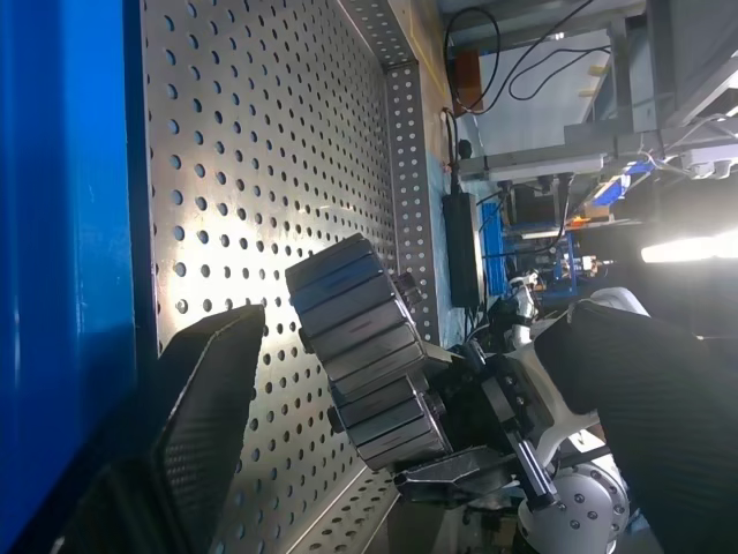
**What is the true 3D distance from the point at column 697, row 174 to the point at column 664, row 327 (inches)?**
46.6

**What's the camera's distance to the point at column 572, row 159 (inches)?**
37.0

**Can you tell me whether the point at column 90, row 125 or the point at column 256, row 428 is closer to the camera?**
point at column 90, row 125

**Estimate how far from the lens the point at column 697, row 174 is. (Unit: inches)**
39.7

